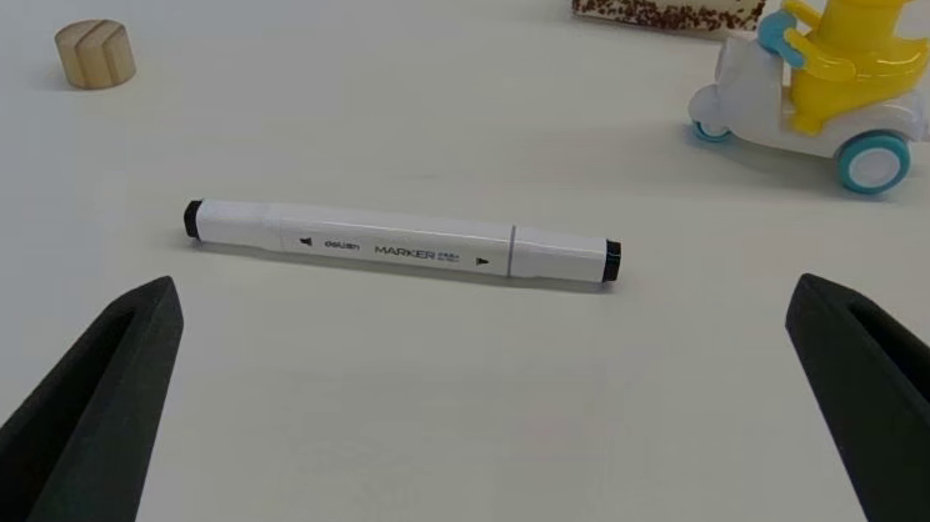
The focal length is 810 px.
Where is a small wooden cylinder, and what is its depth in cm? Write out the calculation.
Location: (91, 41)
Edge pixels: (62, 62), (129, 45)
Size in the image = √((129 - 62)² + (62 - 45)²) = 69 px
Physical size ≈ 3.2 cm
Depth = focal length × physical size / size in the image = 810 × 3.2 / 69 = 37.6 cm
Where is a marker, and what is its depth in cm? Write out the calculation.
Location: (475, 247)
Edge pixels: (184, 218), (619, 261)
Size in the image = √((619 - 184)² + (261 - 218)²) = 437 px
Physical size ≈ 15.3 cm
Depth = focal length × physical size / size in the image = 810 × 15.3 / 437 = 28.4 cm
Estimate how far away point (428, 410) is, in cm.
23.6
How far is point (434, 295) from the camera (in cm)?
27.4
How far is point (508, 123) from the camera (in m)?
0.362
